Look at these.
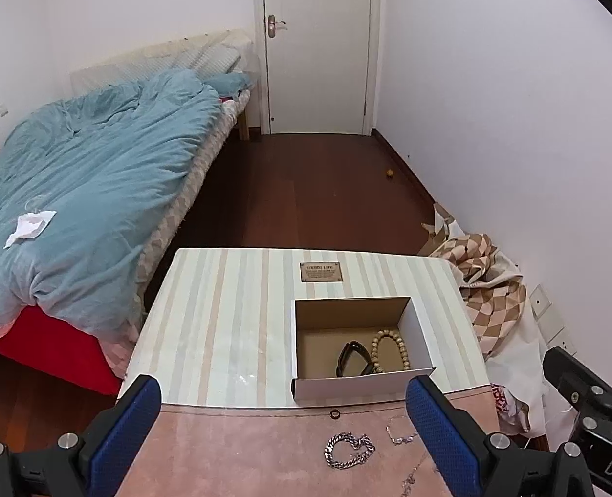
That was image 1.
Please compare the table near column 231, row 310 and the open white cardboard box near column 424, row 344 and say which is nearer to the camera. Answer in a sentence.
Of the table near column 231, row 310 and the open white cardboard box near column 424, row 344, the one in front from the camera's view is the open white cardboard box.
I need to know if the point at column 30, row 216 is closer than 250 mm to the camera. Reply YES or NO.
NO
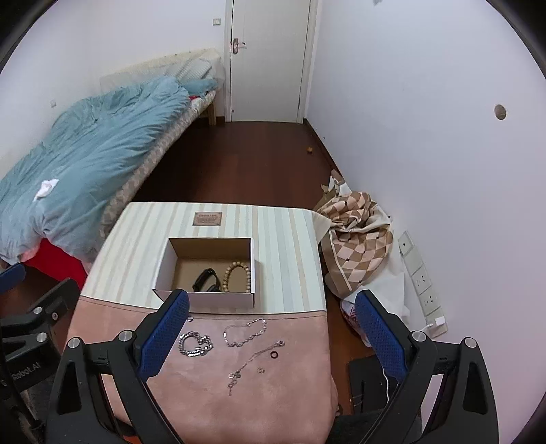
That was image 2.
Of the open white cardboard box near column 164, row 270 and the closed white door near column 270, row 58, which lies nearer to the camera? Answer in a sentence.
Out of the open white cardboard box near column 164, row 270 and the closed white door near column 270, row 58, closest to the camera is the open white cardboard box.
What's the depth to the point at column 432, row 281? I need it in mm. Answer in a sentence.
The camera sees the point at column 432, row 281 at a depth of 574 mm.
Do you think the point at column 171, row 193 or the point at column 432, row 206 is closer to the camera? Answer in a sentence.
The nearer to the camera, of the point at column 171, row 193 and the point at column 432, row 206, is the point at column 432, row 206.
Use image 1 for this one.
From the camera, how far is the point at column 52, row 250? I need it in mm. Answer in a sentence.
Seen from the camera, the point at column 52, row 250 lies at a depth of 370 mm.
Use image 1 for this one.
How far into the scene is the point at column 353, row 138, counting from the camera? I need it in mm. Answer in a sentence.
In camera coordinates, the point at column 353, row 138 has a depth of 2411 mm.
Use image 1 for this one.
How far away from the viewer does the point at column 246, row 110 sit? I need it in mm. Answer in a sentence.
The camera sees the point at column 246, row 110 at a depth of 2266 mm.
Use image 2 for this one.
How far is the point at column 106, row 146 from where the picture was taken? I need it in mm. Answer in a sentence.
From where the picture was taken, the point at column 106, row 146 is about 572 mm away.
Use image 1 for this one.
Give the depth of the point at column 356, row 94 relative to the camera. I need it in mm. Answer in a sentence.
The point at column 356, row 94 lies at roughly 2233 mm from the camera.
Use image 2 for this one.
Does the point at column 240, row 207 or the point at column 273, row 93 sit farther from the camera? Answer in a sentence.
Between the point at column 273, row 93 and the point at column 240, row 207, the one that lies farther from the camera is the point at column 273, row 93.
